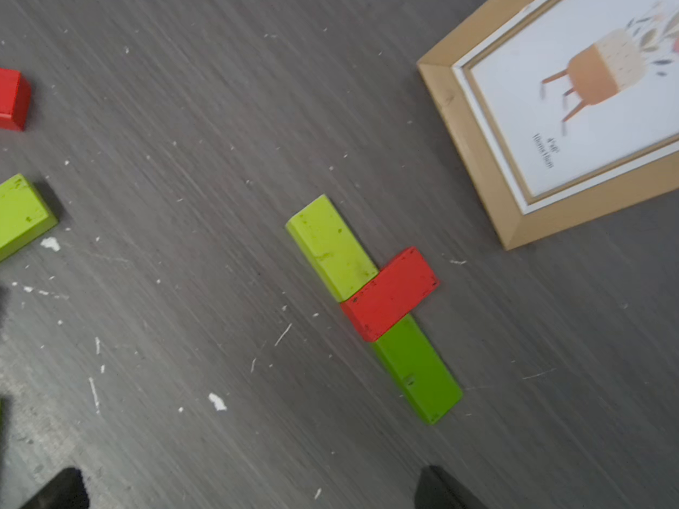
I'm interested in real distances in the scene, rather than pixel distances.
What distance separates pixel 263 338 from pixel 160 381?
0.068 meters

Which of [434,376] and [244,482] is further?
[434,376]

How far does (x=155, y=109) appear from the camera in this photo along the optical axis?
23.1 centimetres

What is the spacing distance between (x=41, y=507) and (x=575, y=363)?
0.323 m

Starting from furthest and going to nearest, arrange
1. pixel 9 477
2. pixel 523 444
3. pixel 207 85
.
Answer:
pixel 523 444
pixel 207 85
pixel 9 477

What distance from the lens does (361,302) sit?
23.6cm

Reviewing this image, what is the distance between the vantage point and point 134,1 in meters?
0.242

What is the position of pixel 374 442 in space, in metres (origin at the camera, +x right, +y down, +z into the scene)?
(0.020, 0.112, 0.235)

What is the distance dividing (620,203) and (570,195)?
0.077 feet

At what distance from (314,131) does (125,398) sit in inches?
8.19

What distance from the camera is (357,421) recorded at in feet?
0.768

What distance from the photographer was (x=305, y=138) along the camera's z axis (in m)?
0.263

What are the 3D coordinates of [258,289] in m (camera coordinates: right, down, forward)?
(-0.054, 0.021, 0.230)

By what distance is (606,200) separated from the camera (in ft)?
0.842

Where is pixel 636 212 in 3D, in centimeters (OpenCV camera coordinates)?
(22.0, -2.8, 33.9)

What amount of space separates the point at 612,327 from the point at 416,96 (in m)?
0.211

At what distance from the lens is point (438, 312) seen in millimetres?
269

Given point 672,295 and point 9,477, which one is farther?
point 672,295

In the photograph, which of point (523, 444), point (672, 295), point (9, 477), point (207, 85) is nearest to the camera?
point (9, 477)

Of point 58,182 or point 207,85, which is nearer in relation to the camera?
point 58,182

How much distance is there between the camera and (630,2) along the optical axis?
0.789ft

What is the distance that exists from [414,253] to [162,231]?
166 mm

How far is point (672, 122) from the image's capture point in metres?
0.241
